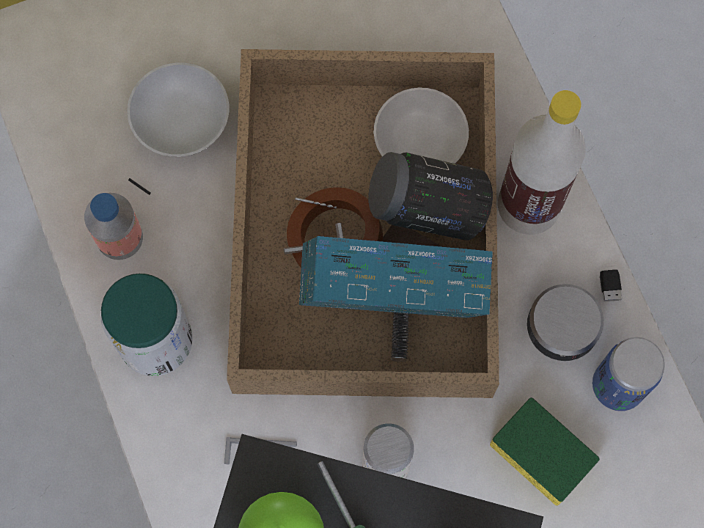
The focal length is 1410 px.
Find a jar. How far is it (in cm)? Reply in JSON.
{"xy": [628, 373], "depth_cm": 151.0}
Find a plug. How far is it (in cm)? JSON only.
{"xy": [611, 285], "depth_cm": 164.7}
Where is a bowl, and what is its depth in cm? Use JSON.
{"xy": [178, 109], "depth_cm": 172.0}
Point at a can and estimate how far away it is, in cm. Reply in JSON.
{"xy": [565, 322], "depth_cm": 161.0}
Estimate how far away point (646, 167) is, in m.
2.390
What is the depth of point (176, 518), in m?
1.579
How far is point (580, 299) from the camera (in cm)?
161.8
